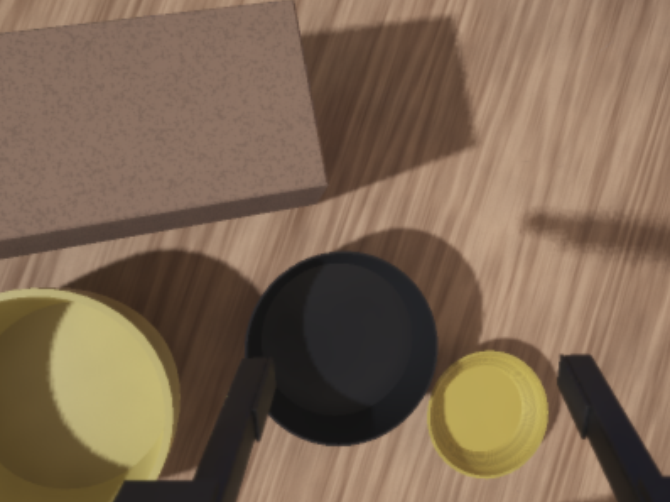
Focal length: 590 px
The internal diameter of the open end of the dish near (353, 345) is 8.3 centimeters.
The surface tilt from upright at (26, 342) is 90 degrees.
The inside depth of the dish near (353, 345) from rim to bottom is 2.8 centimeters.
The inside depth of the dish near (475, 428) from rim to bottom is 1.0 centimeters.
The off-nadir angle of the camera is 5 degrees.
